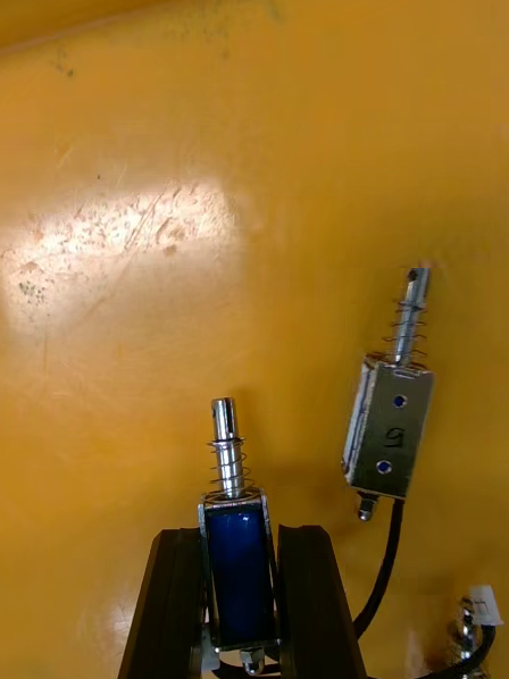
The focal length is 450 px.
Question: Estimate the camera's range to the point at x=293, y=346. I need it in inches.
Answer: about 4.5 inches

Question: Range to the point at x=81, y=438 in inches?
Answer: about 4.8 inches

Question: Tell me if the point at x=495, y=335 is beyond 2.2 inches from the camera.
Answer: yes

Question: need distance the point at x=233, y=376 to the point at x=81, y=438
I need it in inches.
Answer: about 1.8 inches

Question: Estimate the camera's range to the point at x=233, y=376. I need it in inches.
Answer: about 4.6 inches

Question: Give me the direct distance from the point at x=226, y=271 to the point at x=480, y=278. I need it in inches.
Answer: about 2.5 inches

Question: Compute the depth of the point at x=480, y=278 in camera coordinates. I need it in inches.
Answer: about 4.3 inches

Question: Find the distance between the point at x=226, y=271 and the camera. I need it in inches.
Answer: about 4.4 inches

